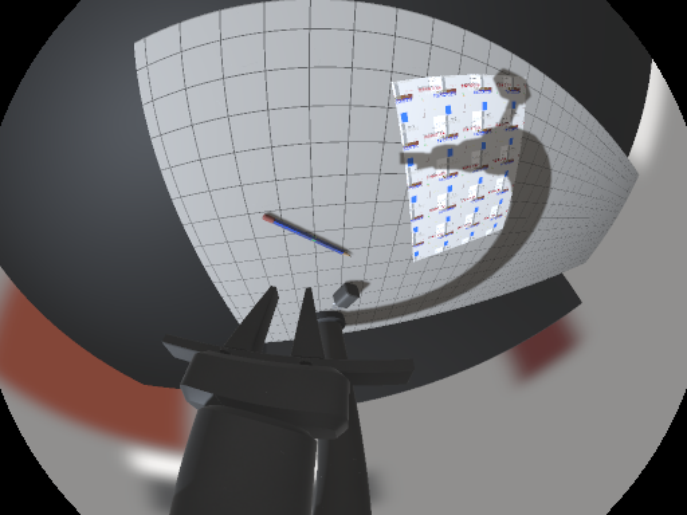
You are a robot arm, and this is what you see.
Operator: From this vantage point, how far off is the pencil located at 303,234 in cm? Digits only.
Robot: 29.8
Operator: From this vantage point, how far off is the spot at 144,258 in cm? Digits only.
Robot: 113.8
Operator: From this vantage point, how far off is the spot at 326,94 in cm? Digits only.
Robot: 18.3
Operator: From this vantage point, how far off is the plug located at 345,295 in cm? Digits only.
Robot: 38.5
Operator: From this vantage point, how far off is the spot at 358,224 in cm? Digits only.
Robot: 31.3
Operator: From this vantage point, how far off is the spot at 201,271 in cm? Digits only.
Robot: 134.5
